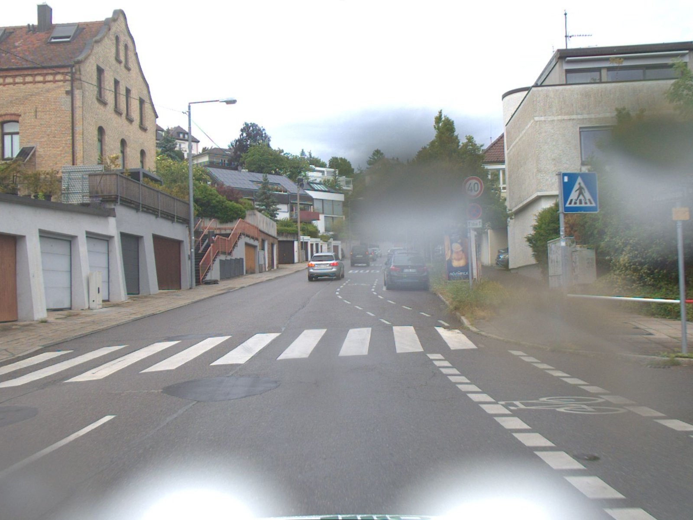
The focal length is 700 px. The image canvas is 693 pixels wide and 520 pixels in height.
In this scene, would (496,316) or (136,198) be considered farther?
(136,198)

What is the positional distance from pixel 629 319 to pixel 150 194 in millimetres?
19862

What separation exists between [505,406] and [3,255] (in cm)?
1523

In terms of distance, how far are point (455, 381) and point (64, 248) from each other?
1618 cm

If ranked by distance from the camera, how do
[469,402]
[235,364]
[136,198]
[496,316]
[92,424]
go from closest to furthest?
[92,424], [469,402], [235,364], [496,316], [136,198]

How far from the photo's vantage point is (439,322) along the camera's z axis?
57.5ft

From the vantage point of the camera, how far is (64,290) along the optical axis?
71.1 feet

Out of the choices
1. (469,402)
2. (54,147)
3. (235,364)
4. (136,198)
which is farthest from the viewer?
(54,147)

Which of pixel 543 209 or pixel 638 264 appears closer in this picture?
pixel 638 264

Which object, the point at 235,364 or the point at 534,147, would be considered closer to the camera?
the point at 235,364

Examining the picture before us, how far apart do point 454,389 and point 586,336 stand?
5943 mm

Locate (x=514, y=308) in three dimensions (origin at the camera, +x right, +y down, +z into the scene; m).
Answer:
(4.20, 1.16, 17.51)

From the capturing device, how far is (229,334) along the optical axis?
1547cm

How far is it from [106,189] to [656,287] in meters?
18.6

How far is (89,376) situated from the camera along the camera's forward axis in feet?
35.5

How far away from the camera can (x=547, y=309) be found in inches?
715

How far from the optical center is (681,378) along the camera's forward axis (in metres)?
10.0

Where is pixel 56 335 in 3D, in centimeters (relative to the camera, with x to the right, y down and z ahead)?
(-680, 169, 1637)

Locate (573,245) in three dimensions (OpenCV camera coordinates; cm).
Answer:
(755, -47, 2331)

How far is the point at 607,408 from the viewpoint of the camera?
24.9 feet

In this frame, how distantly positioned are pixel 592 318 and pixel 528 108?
611 inches

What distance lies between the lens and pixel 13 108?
1351 inches

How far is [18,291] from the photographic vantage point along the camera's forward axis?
1902 centimetres
